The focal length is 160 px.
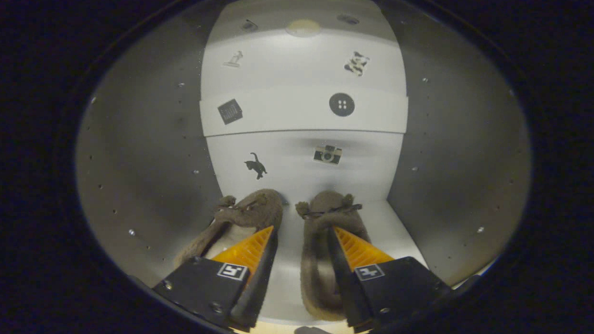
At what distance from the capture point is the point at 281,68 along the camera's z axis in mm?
79

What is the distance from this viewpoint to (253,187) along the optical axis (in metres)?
0.124

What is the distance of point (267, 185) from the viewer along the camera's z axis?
0.122 metres

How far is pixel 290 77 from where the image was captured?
0.082m

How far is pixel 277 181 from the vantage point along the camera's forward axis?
4.74 inches

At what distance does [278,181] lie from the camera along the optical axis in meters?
0.120

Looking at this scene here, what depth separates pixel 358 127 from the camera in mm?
95

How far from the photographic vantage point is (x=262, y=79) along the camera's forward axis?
8.3cm
